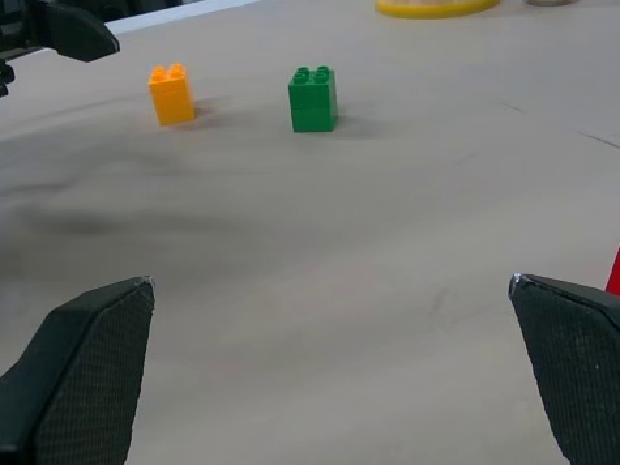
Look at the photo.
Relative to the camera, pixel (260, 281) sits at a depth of 25.5 cm.
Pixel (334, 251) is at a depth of 26.9 cm.
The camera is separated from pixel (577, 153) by 32.6 cm.
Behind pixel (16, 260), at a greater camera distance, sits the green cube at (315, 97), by 8.3 cm.
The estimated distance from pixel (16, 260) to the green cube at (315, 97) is 22.5 cm.
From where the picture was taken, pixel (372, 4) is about 71.7 cm away.
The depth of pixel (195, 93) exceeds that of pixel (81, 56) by 19.3 cm.
